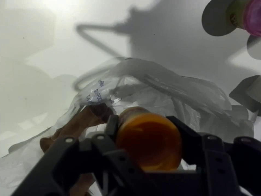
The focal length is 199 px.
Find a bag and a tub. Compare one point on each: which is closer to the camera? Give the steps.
Bag: at (134, 65), depth ≈ 25.2 cm
Tub: at (148, 139), depth ≈ 14.3 cm
Compare the depths: 14.3 < 25.2
Closer to the camera: tub
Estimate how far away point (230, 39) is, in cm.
28.0
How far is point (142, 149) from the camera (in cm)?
14.5
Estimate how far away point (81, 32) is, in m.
0.28
